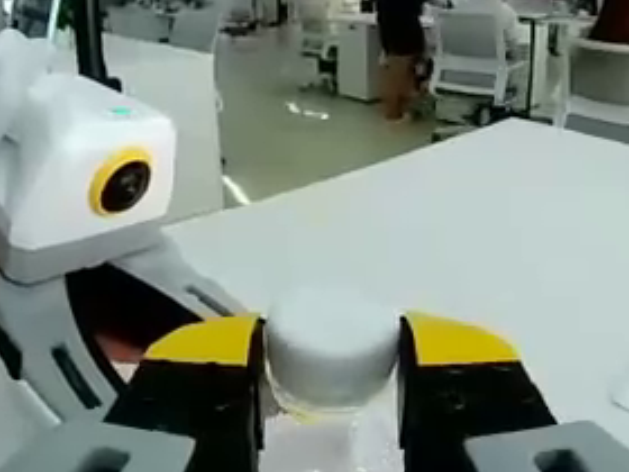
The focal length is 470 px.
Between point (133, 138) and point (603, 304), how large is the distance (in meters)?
0.399

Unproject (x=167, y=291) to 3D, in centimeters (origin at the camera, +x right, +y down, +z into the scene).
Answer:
(-6.0, 2.5, 18.9)

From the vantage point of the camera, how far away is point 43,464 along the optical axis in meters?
0.057

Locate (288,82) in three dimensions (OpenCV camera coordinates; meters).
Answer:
(-0.270, -1.581, 4.694)

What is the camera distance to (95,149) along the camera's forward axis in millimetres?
130

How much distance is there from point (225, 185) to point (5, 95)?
248.2cm

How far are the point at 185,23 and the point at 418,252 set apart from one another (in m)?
2.629

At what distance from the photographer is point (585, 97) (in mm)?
1743

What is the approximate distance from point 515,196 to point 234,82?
4.403m

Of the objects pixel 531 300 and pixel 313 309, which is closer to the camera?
pixel 313 309

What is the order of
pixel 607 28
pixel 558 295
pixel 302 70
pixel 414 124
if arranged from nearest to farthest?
pixel 558 295 < pixel 607 28 < pixel 414 124 < pixel 302 70

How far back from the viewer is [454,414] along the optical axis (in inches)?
3.00

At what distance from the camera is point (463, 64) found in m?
2.381

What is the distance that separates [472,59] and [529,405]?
2597 mm

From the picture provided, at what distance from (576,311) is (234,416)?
37.8 cm

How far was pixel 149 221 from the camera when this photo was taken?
176 millimetres

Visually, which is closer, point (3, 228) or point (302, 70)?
point (3, 228)

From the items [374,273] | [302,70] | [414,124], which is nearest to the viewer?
[374,273]

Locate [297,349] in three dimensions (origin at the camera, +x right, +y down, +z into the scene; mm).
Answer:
(-4, 27, 108)

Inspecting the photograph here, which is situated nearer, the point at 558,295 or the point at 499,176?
the point at 558,295

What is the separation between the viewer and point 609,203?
0.538m

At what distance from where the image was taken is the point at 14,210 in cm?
12.5

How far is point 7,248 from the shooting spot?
130 millimetres
